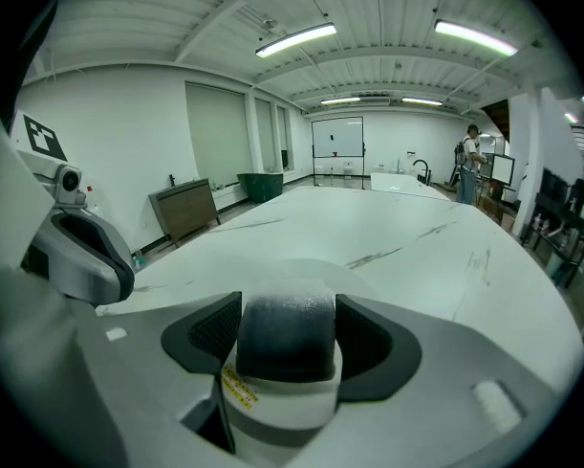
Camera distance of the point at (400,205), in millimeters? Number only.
351
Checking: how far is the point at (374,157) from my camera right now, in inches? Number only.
172.3
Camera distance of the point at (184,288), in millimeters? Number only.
159
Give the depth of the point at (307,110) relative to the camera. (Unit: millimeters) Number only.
4338
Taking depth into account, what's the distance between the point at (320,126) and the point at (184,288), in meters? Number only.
3.757
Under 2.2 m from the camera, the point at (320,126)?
no
